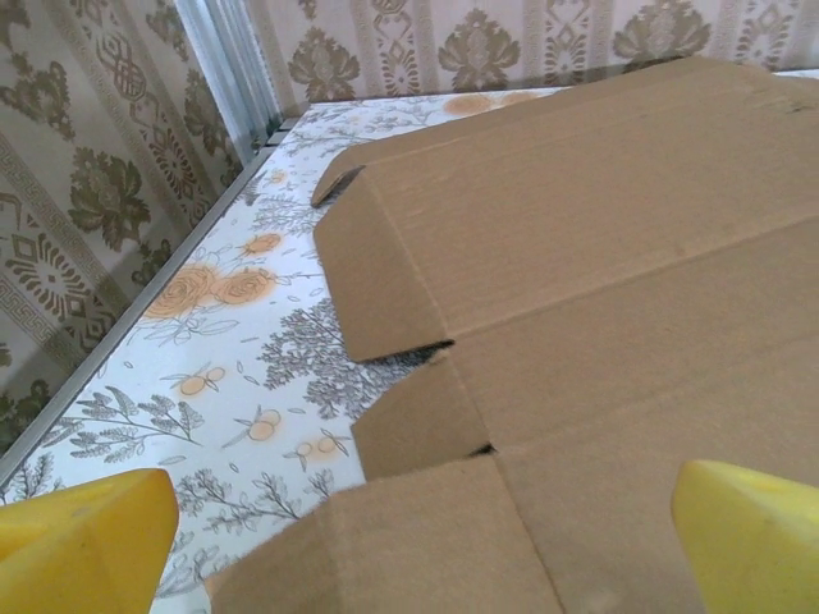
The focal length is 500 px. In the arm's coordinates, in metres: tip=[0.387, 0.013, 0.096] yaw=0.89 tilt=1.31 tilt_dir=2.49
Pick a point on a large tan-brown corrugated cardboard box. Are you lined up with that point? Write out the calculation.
Large tan-brown corrugated cardboard box: pixel (607, 242)
Where the gripper would land if lowered straight down: (450, 589)
Gap right in the image: about 0.080 m
Gap up in the image: about 0.141 m
Image right, in the arm's axes = (cos(yaw), sin(yaw)) = (cos(0.89), sin(0.89)) = (0.629, 0.777)
Image up, in the arm's axes = (-sin(yaw), cos(yaw)) = (-0.777, 0.629)
Move = gap right * image right + gap up * image up = 0.080 * (0.629, 0.777) + 0.141 * (-0.777, 0.629) = (-0.059, 0.151) m
Goal = tip + move = (0.387, 0.013) + (-0.059, 0.151) = (0.328, 0.164) m
Distance to move = sqrt((-0.059)^2 + 0.151^2) = 0.162 m
Lined up (within 0.02 m)? 0.162 >= 0.02, so no
